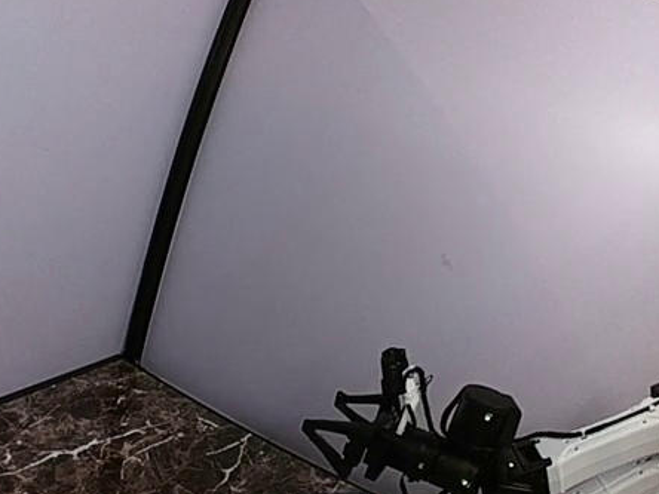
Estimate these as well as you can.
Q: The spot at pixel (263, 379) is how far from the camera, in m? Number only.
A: 0.906
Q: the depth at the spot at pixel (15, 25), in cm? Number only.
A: 49.5
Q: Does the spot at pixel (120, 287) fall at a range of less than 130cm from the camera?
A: yes
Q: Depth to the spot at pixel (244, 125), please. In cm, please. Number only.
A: 88.8
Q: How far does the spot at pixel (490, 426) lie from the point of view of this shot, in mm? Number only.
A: 499
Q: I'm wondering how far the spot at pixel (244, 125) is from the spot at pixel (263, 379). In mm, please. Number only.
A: 461
